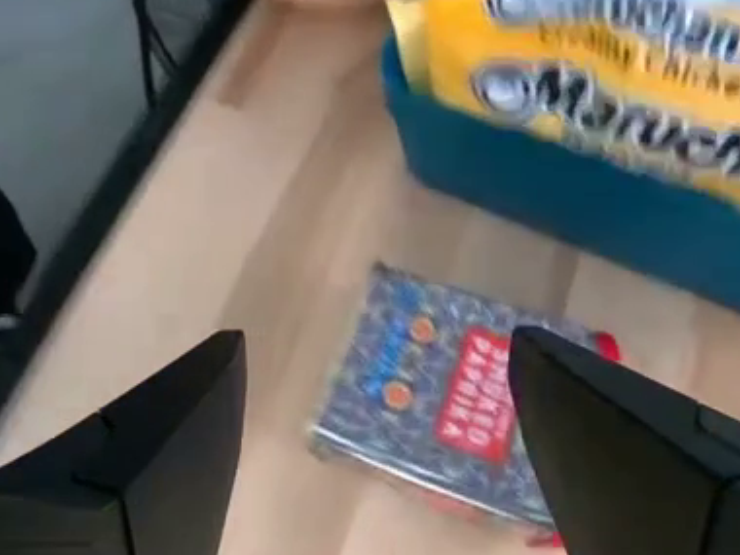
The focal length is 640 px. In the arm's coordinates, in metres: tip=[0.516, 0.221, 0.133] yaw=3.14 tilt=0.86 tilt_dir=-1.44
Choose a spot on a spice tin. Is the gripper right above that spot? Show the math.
Spice tin: at (443, 398)
Where the gripper would land: (414, 454)
Error right in the image ≈ 0.009 m
Error up in the image ≈ 0.017 m
Image right, in the arm's axes = (cos(yaw), sin(yaw)) = (cos(3.14), sin(3.14)) = (-1.000, 0.002)
Image up, in the arm's axes = (-sin(yaw), cos(yaw)) = (-0.002, -1.000)
Move = error right × image right + error up × image up = 0.009 × (-1.000, 0.002) + 0.017 × (-0.002, -1.000) = (-0.009, -0.017) m
Goal = tip + move = (0.516, 0.221) + (-0.009, -0.017) = (0.507, 0.204) m
Distance to move = √((-0.009)² + (-0.017)²) = 0.019 m
Lined up (within 0.02 m)? 0.019 < 0.02, so yes
